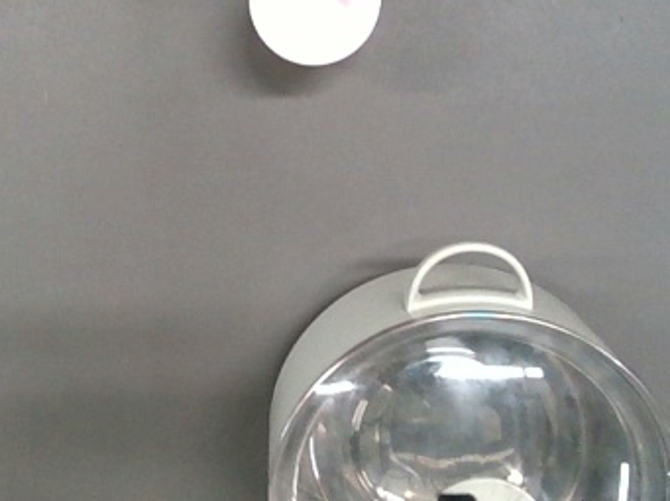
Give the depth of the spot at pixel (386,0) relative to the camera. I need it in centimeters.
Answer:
roughly 53 cm
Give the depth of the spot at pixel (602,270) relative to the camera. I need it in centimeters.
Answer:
roughly 57 cm
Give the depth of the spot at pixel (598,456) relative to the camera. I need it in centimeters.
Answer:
roughly 51 cm
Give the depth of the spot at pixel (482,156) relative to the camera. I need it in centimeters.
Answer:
roughly 55 cm
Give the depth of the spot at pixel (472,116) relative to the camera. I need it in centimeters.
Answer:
roughly 55 cm
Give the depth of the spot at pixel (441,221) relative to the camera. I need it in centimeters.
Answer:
roughly 56 cm
